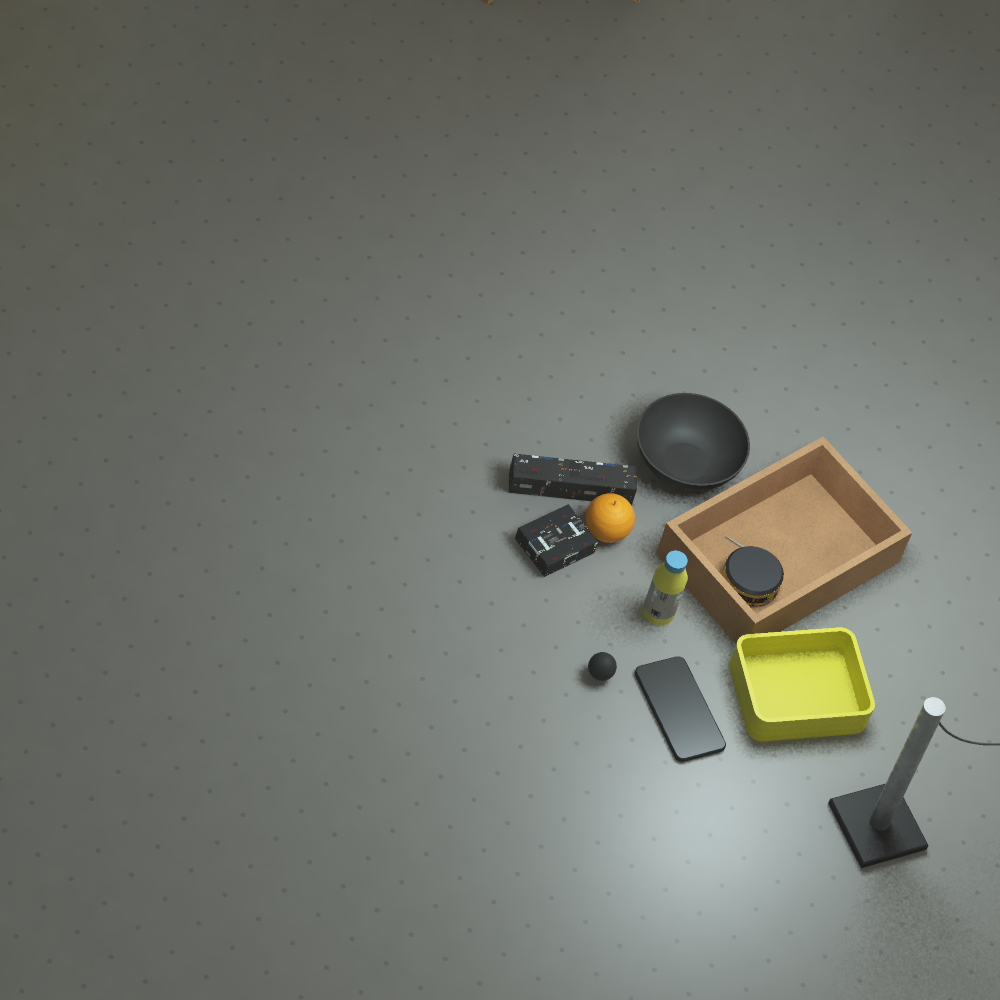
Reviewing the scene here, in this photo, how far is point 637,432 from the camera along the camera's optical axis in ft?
17.095

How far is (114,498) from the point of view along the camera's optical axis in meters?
5.065

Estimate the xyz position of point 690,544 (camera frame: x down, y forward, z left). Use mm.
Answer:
(63, 5087, -269)

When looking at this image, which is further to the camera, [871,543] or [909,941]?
[871,543]

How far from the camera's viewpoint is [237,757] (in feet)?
15.905

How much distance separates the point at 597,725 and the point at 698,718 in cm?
14.3

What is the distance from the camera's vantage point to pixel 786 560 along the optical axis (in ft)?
17.024

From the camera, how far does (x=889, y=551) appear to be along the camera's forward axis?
5161 millimetres

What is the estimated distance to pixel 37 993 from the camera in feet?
15.069

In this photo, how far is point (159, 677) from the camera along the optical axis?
193.00 inches

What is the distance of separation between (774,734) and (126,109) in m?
1.413

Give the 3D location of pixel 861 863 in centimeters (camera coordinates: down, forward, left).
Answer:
(49.4, 489.8, -49.1)

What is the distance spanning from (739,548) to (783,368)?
14.92 inches

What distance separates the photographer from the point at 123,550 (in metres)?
5.015

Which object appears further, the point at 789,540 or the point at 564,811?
the point at 789,540

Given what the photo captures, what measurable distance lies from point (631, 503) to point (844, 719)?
0.463m

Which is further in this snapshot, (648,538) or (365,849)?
(648,538)

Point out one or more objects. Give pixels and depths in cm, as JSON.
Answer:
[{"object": "bottle", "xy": [666, 589], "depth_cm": 501.9}, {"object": "bin", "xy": [801, 684], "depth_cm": 506.5}]
